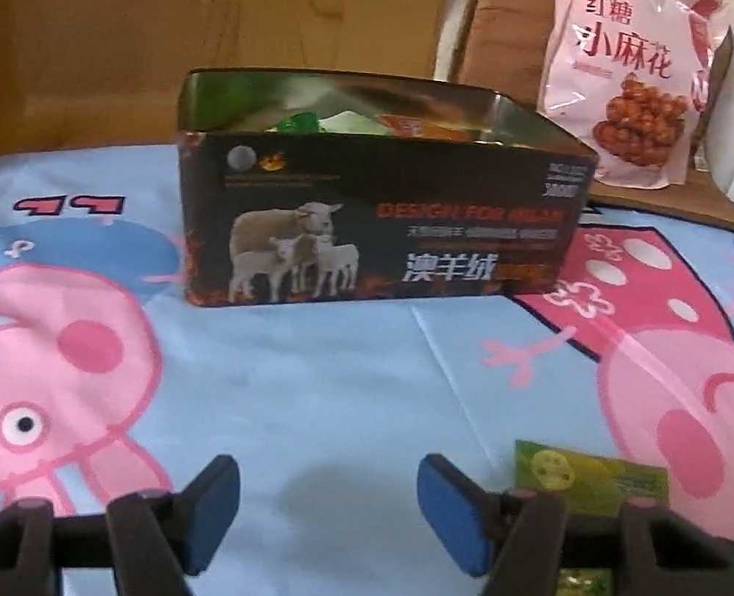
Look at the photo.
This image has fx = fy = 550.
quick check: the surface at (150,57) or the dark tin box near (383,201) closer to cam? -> the dark tin box near (383,201)
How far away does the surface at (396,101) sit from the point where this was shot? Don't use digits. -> thirty-four centimetres
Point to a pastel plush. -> no pastel plush in view
